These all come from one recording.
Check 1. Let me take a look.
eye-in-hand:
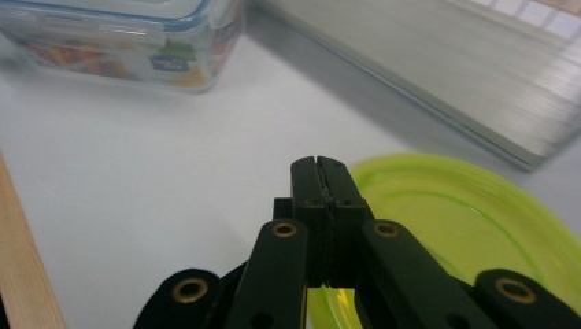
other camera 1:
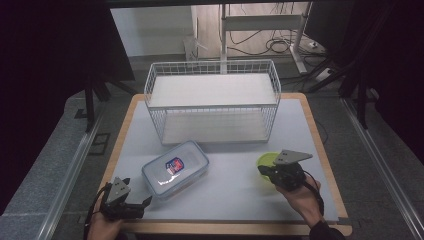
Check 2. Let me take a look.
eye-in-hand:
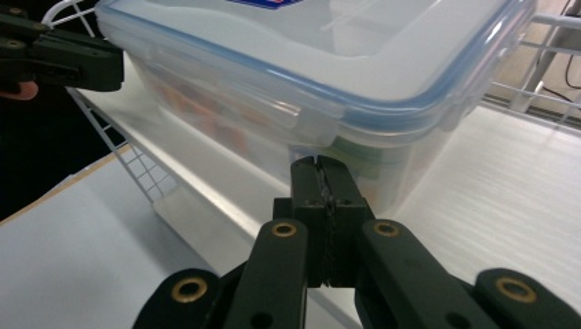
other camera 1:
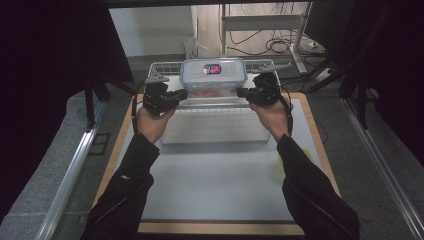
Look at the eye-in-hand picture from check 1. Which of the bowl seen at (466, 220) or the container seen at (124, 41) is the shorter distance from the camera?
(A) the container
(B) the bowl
(B) the bowl
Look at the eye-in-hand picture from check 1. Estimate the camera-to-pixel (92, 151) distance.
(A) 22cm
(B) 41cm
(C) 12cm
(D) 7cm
(A) 22cm
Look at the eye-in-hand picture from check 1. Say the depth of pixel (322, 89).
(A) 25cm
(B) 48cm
(A) 25cm
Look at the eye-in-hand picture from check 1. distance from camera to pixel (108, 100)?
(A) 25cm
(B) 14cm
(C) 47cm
(A) 25cm
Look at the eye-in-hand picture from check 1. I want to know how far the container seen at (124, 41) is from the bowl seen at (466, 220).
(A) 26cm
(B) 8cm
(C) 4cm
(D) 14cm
(A) 26cm
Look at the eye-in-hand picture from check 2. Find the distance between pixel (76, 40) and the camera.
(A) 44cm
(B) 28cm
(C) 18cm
(C) 18cm
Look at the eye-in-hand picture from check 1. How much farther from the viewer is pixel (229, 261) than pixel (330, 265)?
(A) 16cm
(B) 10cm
(B) 10cm
